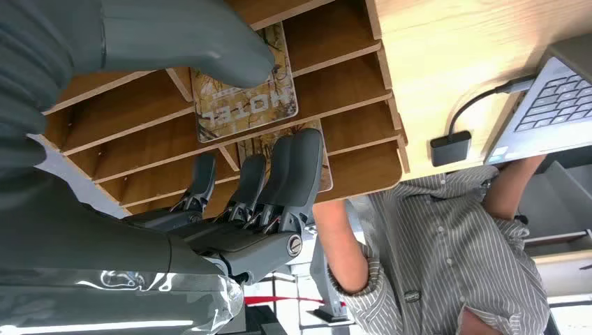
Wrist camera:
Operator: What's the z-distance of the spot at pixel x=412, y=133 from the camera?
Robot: 36.6 cm
